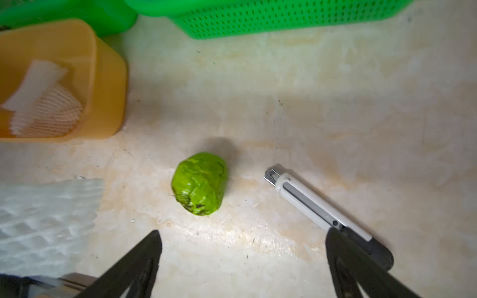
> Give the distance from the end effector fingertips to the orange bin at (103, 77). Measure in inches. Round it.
Roughly 11 in.
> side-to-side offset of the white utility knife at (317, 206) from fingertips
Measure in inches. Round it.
Looks like 4 in to the right.
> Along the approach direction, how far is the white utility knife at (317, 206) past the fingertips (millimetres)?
Roughly 91 mm ahead of the tips.
